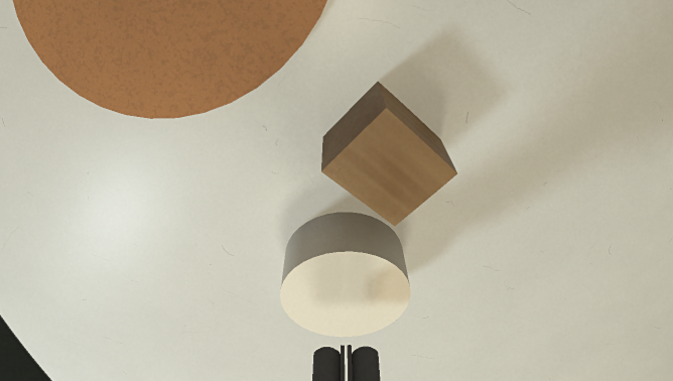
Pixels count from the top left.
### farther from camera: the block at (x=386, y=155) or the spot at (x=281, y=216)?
spot at (x=281, y=216)

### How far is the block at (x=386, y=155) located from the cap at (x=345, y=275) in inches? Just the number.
1.7

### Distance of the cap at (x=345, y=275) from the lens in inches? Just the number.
4.8

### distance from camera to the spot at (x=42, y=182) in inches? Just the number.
4.9

